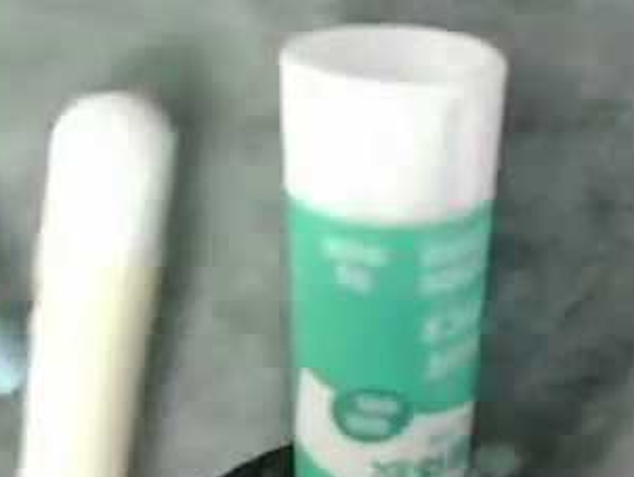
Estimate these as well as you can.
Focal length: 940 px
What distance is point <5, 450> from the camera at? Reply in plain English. 5.0 inches or so.
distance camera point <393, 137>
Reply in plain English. Point <393, 137> sits about 3.0 inches away.
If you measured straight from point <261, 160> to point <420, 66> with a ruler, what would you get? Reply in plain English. The distance is about 1.1 inches.
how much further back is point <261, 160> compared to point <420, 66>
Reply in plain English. The gap is 0.9 inches.
